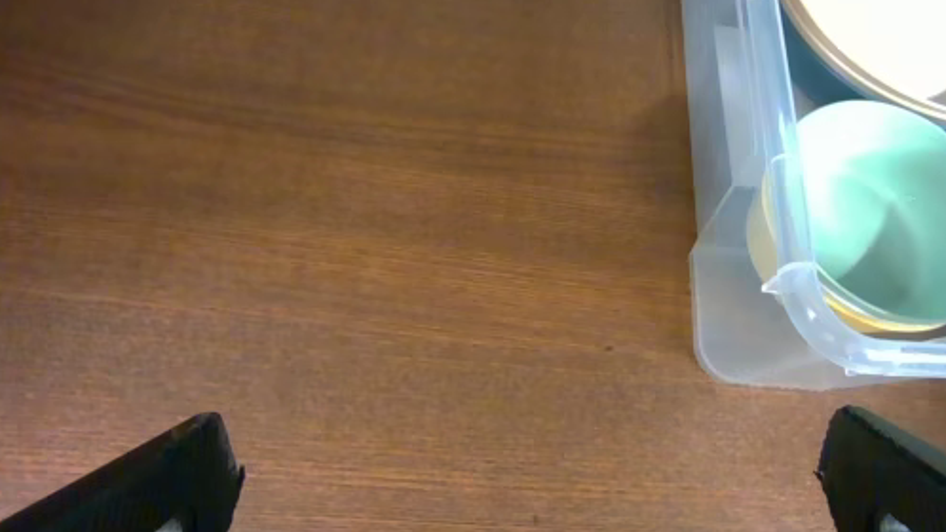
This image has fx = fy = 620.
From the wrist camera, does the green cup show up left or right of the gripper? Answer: Right
